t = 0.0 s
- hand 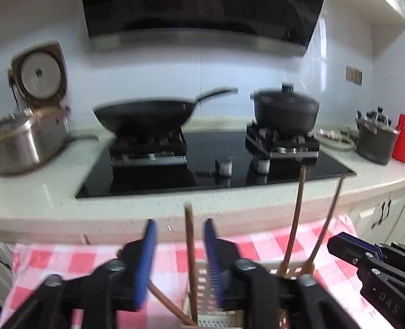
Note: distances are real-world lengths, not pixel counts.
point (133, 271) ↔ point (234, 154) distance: 57.7 centimeters
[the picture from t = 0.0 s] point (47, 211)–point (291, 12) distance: 101.7 centimeters
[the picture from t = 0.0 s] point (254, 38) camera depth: 71.1 centimeters
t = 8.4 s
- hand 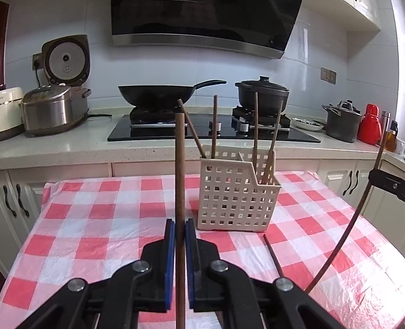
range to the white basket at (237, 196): 35.7 centimeters
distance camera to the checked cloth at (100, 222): 37.5 centimeters
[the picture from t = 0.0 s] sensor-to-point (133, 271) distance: 7.4 centimeters
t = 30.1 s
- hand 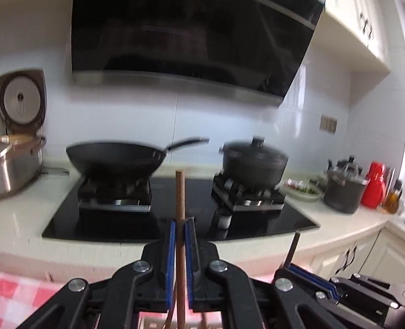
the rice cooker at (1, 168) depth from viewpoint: 40.3 centimeters
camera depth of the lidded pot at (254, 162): 62.3 centimeters
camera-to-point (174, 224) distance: 11.6 centimeters
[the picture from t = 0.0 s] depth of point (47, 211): 34.3 centimeters
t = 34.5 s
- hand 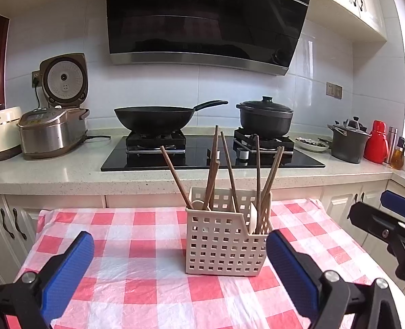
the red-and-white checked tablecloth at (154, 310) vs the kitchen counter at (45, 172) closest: the red-and-white checked tablecloth
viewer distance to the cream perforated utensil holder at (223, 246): 32.6 centimeters
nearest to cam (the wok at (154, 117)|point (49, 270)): point (49, 270)
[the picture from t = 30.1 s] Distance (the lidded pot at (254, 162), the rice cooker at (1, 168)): 77.9 centimeters
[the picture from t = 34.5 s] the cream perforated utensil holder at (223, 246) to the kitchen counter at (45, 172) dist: 57.6 centimeters
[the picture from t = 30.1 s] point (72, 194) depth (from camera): 56.3 centimeters
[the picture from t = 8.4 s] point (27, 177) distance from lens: 48.5 centimeters
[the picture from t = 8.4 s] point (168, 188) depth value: 52.9 centimeters
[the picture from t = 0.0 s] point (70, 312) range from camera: 5.4 centimeters
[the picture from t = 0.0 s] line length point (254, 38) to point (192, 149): 52.0 centimeters
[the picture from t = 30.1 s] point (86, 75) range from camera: 71.0 centimeters
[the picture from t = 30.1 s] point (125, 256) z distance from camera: 36.9 centimeters
